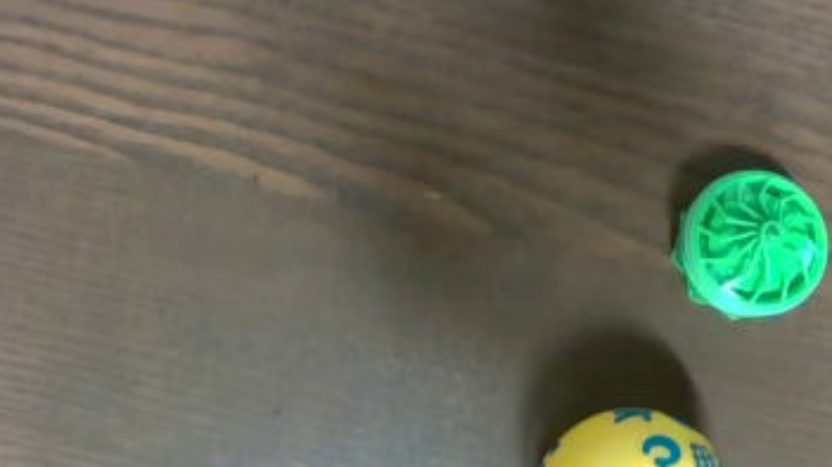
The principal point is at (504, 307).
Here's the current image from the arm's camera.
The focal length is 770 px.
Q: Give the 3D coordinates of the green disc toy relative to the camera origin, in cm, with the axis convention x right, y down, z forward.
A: (8.4, -2.0, 26.4)
